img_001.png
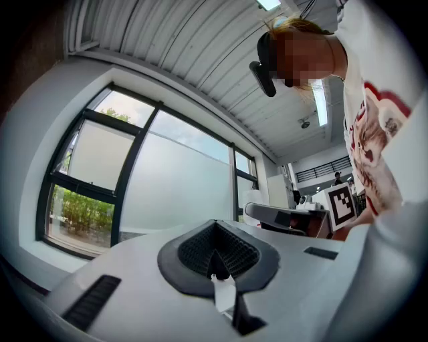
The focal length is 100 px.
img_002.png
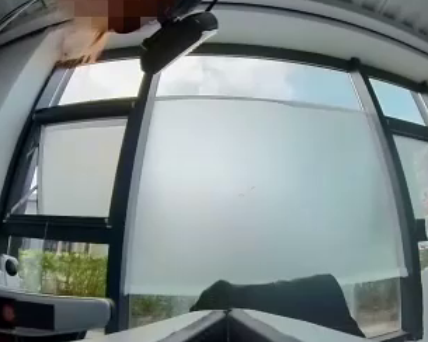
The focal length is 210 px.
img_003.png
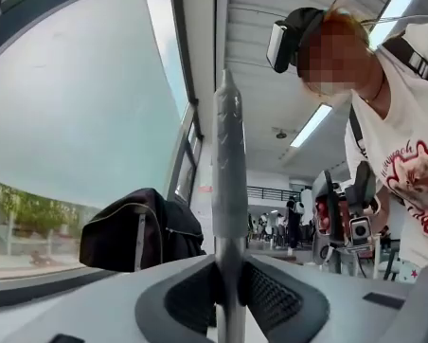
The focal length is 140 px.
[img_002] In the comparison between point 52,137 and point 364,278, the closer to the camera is point 364,278.
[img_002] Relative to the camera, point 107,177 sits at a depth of 1.27 m.
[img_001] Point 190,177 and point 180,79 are 1.56 m apart.
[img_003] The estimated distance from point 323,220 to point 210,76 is 2.09 m.
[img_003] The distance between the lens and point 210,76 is 1.76 m.
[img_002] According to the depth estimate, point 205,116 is 1.41 m from the camera.
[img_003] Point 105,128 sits 0.70 m from the camera.
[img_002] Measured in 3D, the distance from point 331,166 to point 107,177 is 1.42 m.
